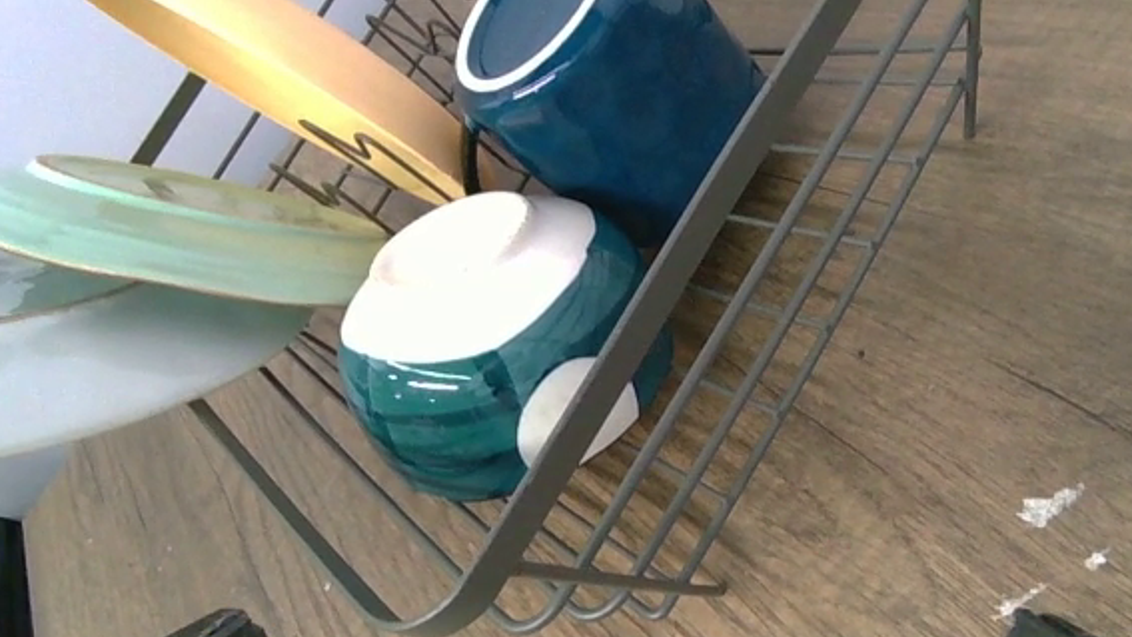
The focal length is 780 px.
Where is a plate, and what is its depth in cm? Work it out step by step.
Location: (100, 364)
Edges: (122, 291), (156, 412)
Apparent size = sqrt((156 - 122)^2 + (412 - 291)^2) = 126 px
Actual size ≈ 4.1 cm
Distance from the camera = focal length * actual size / apparent size = 780 * 4.1 / 126 = 25.4 cm
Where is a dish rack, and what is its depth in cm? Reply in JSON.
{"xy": [593, 544], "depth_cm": 18.1}
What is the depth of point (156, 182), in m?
0.30
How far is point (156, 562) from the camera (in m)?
0.47
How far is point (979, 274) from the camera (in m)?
0.24
